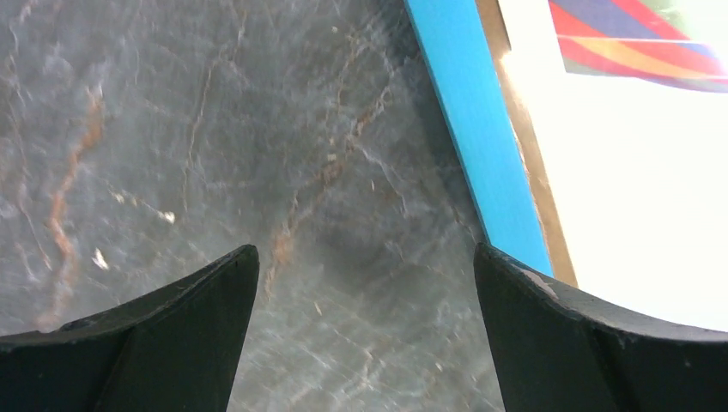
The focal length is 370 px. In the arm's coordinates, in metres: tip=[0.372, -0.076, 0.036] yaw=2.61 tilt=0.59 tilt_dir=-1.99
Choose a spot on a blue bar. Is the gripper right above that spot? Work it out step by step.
Blue bar: pixel (445, 19)
Where the gripper would land: (370, 230)
Error right in the picture: about 0.029 m
Error up in the picture: about 0.085 m
Picture right, in the arm's axes = (cos(yaw), sin(yaw)) = (cos(2.61), sin(2.61)) = (-0.862, 0.507)
Picture up, in the arm's axes = (-sin(yaw), cos(yaw)) = (-0.507, -0.862)
Move = error right * picture right + error up * picture up = 0.029 * (-0.862, 0.507) + 0.085 * (-0.507, -0.862) = (-0.068, -0.059) m
Goal = tip + move = (0.372, -0.076) + (-0.068, -0.059) = (0.304, -0.135) m
Distance to move = sqrt((-0.068)^2 + (-0.059)^2) = 0.090 m
Lined up (within 0.02 m)? 0.090 >= 0.02, so no
